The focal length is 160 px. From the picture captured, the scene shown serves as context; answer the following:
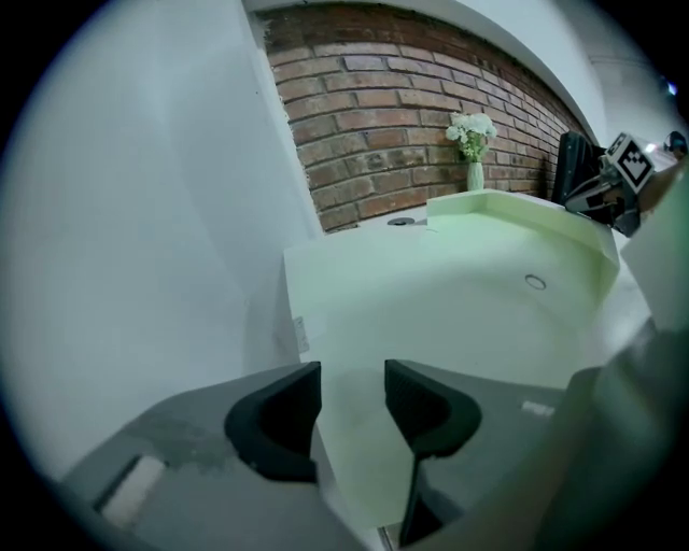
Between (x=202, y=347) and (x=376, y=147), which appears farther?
(x=376, y=147)

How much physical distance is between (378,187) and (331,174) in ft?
0.439

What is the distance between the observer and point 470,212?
322 mm

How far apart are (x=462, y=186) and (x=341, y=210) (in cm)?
43.5

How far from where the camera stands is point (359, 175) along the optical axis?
38.4 centimetres

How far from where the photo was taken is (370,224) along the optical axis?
0.420 meters

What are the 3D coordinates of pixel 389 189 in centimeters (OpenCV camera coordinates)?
(11.7, -25.3, 41.8)

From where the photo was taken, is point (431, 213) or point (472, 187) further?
point (472, 187)

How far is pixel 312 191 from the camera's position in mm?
382

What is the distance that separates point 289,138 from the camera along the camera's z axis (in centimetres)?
28.5

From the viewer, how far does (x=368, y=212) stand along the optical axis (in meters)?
0.441

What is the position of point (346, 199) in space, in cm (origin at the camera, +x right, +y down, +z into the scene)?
(-0.5, -21.4, 41.0)

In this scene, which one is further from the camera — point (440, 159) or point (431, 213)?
point (440, 159)

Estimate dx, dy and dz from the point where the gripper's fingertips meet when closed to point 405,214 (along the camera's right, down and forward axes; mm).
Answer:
(151, -232, 309)

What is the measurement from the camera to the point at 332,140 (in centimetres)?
32.6

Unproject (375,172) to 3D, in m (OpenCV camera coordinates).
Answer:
(0.073, -0.286, 0.387)

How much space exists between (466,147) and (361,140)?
302 millimetres

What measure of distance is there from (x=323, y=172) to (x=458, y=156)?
439 mm

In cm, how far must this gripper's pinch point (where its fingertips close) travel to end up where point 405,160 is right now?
49.5

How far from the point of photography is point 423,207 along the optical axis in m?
0.453

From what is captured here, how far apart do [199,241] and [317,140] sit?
357mm

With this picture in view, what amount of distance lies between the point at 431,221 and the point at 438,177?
0.818 feet

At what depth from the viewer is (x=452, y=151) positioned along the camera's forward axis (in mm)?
381

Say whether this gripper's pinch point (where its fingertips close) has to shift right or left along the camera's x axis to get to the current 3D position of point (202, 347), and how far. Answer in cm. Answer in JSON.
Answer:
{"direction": "left", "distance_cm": 15.1}

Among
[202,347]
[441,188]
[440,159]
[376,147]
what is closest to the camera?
[202,347]

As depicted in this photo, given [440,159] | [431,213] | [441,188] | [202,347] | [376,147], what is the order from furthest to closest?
1. [441,188]
2. [440,159]
3. [376,147]
4. [431,213]
5. [202,347]
